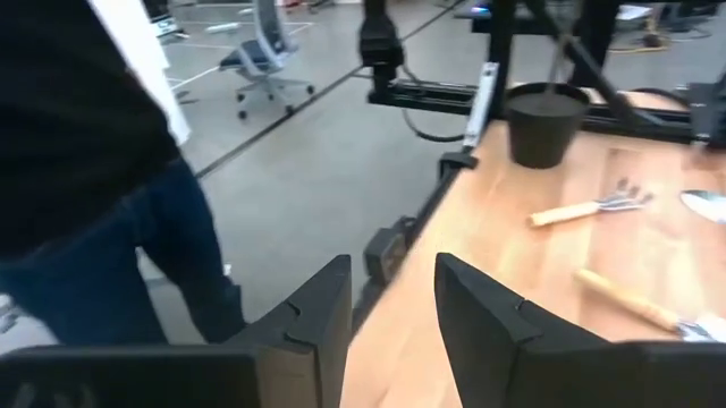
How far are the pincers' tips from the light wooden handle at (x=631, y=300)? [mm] about 368 mm
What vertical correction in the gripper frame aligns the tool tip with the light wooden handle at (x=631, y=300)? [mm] 158 mm down
